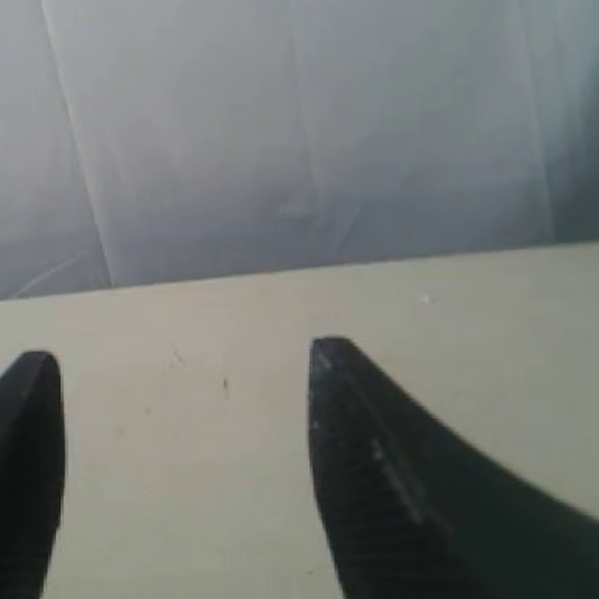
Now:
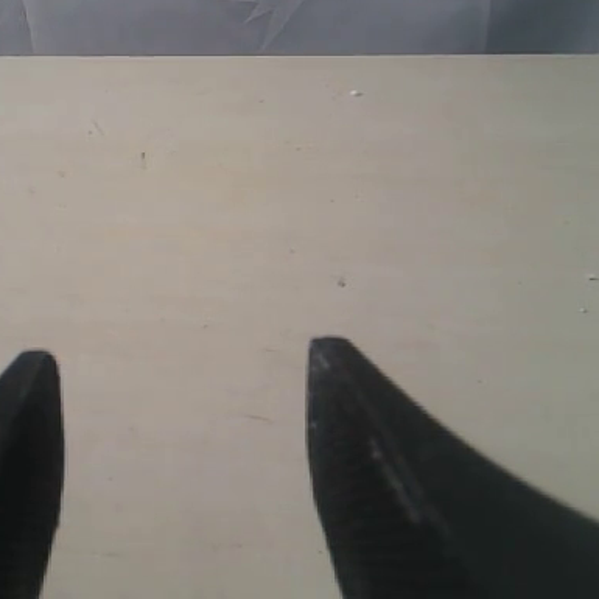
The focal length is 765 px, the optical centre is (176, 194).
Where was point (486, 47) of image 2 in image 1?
[554, 235]
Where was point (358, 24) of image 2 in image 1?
[420, 225]
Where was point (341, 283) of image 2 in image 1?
hidden
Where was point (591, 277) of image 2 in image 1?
out of view
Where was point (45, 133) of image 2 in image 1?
[129, 369]
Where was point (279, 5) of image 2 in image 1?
[339, 215]
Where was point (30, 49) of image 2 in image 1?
[108, 278]
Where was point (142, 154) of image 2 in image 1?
[223, 384]
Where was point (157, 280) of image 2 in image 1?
[252, 525]
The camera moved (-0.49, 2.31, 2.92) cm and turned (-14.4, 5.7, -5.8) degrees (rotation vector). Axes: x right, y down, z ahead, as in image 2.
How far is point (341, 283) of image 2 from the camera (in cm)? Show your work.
Match in image 1: hidden, so can't triangulate
Depth by eye ~ 41.7 cm
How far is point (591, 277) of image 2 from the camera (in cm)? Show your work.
Match in image 1: out of view, so can't triangulate
Depth by eye ~ 41.3 cm
